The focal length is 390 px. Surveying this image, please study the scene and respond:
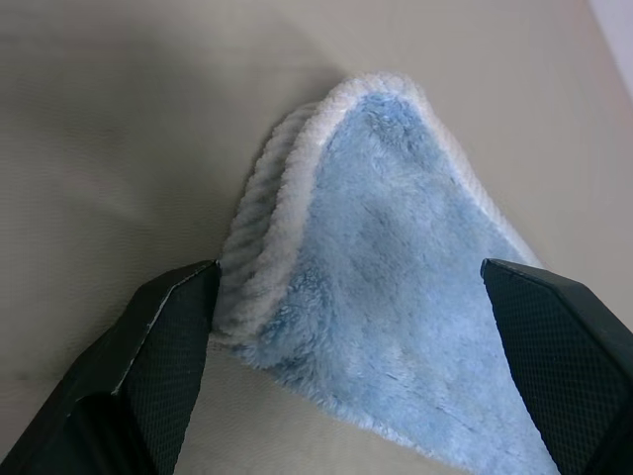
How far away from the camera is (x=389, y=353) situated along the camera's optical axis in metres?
0.125

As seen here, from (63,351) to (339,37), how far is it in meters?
0.128

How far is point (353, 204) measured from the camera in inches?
4.67

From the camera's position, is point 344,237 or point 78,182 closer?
point 78,182

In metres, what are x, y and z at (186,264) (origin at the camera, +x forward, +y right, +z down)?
(0.092, -0.031, 0.006)

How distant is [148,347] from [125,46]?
2.80 inches

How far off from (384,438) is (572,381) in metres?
0.075

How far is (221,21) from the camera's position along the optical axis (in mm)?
109

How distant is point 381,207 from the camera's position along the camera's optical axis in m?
0.127

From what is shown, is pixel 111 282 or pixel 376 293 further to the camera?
pixel 376 293

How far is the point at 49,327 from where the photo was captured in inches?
2.99

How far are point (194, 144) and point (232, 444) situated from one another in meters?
0.074

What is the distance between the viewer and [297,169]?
100mm

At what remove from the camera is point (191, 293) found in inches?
3.06

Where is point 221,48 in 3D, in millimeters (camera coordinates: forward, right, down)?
(107, -26, -53)

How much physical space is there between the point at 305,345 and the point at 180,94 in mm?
70

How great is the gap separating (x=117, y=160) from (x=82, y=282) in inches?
1.08

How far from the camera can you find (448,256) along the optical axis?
0.147m

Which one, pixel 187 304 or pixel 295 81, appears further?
pixel 295 81

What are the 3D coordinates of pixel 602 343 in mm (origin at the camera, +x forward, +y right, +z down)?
(60, 45, 16)

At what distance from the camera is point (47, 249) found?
0.077 meters
